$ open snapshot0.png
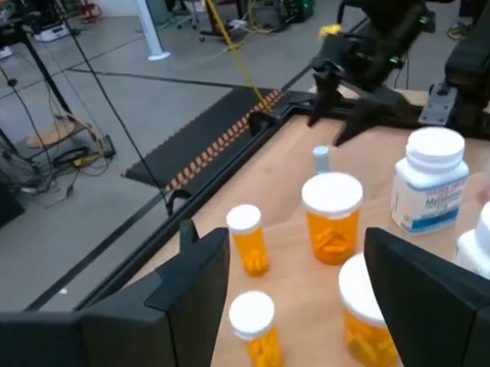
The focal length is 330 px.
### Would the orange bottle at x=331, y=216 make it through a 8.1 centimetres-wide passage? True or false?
True

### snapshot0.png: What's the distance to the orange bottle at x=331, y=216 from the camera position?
23.7 centimetres

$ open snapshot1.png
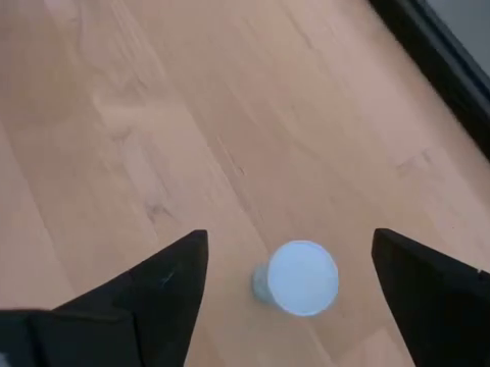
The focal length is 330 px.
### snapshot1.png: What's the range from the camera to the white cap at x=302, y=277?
10.6 centimetres

